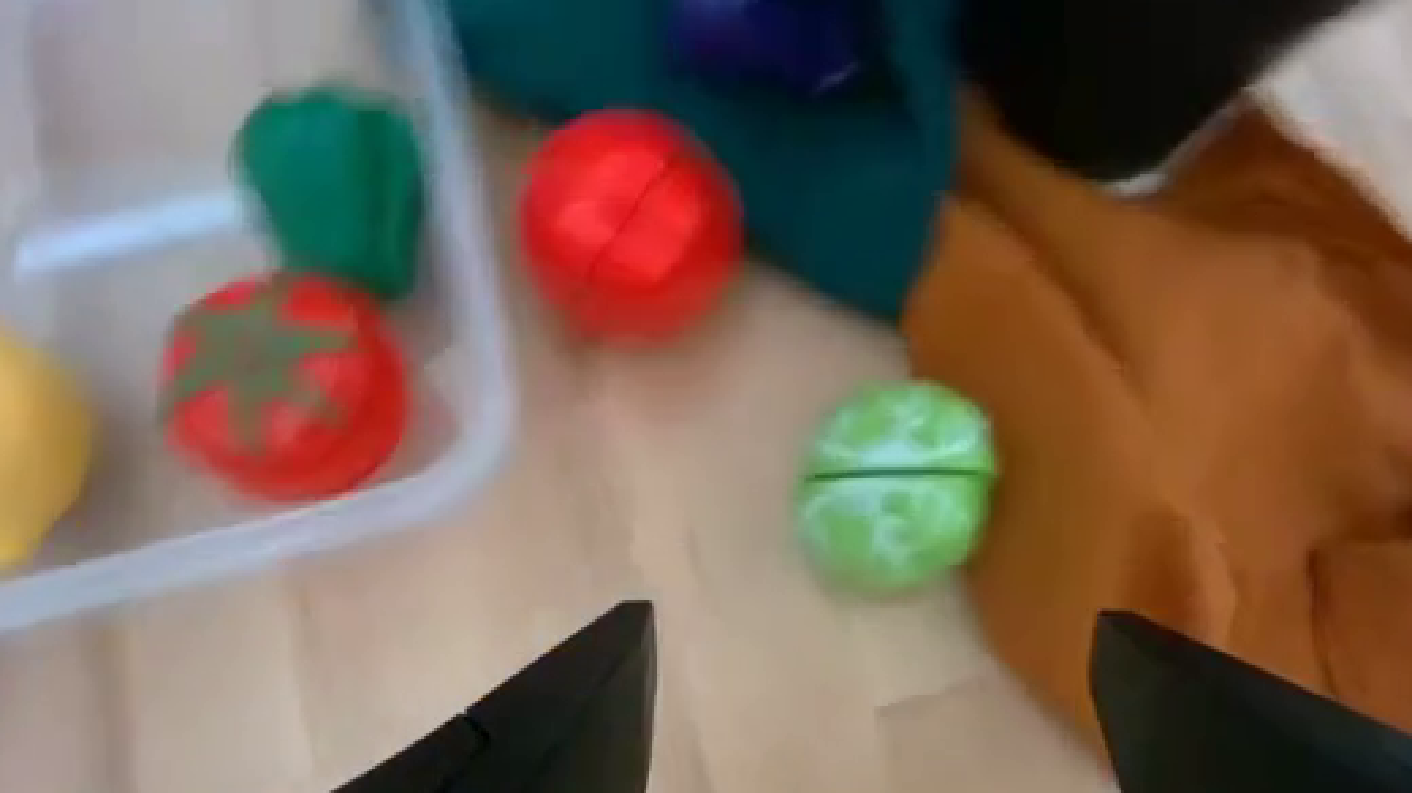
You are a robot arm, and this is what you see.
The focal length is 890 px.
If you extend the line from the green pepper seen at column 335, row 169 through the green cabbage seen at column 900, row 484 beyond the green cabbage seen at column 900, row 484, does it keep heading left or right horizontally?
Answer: Right
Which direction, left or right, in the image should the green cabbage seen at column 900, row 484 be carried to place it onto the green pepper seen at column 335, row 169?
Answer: Left
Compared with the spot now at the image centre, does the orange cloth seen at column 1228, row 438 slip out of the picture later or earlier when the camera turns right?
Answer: Later
